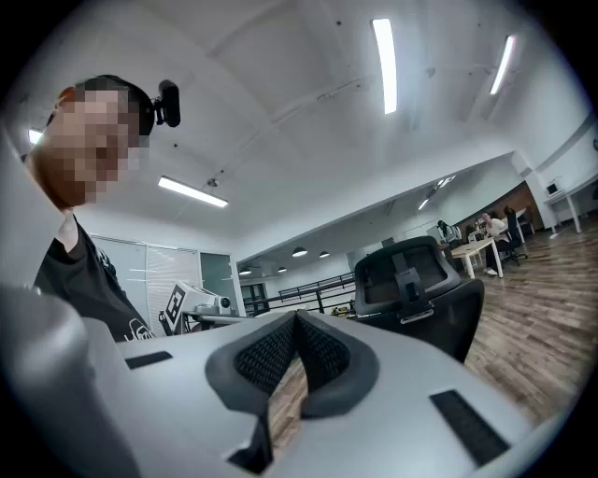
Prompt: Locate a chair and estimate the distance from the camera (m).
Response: [418, 280], 0.28 metres

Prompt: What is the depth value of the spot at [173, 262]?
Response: 2.31 metres

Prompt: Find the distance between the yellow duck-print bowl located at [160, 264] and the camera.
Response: no yellow duck-print bowl in this image

